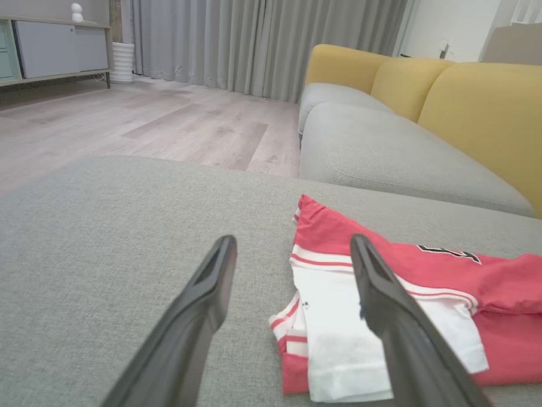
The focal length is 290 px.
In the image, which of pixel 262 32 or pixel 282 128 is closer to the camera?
pixel 282 128

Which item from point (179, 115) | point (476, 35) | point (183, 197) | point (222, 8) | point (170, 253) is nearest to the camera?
point (170, 253)

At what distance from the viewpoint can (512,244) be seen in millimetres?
359

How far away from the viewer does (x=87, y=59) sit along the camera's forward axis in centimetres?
237.2

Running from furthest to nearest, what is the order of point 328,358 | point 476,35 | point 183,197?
point 476,35, point 183,197, point 328,358

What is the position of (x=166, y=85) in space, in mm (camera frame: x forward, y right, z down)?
(3323, -1137, -1282)

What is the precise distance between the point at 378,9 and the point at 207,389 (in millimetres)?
3922

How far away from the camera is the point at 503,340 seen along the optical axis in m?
0.205

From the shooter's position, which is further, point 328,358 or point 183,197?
point 183,197

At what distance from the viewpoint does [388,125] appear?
111.4cm

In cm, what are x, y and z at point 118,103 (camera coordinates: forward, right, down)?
(231.3, -115.7, -75.4)

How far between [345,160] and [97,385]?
0.658 m

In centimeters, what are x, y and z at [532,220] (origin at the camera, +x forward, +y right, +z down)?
(46.8, 45.8, 2.9)

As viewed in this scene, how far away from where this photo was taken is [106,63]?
2628mm

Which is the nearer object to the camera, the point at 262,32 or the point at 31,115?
the point at 31,115

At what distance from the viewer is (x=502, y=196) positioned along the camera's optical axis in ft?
2.181

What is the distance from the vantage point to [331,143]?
2.775 ft

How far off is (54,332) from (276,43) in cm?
376.9

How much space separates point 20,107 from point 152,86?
4.856 feet

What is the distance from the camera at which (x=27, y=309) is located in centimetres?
20.7

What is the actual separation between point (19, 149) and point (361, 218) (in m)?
1.590

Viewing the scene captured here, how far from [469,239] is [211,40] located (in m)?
3.816

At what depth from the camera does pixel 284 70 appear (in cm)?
354.1
